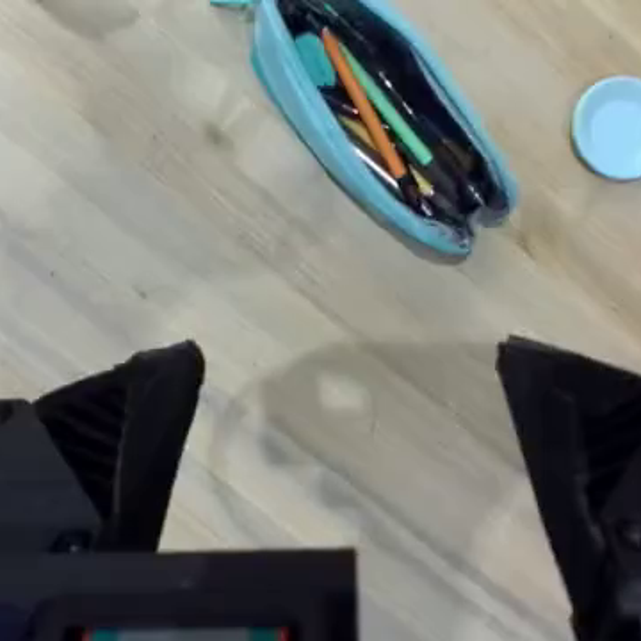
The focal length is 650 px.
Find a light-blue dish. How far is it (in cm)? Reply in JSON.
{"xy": [620, 118], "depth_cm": 50.6}
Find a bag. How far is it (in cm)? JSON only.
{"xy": [467, 168], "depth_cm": 46.2}
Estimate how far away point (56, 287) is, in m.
0.487
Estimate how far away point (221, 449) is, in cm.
49.4
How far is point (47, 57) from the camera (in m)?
0.488
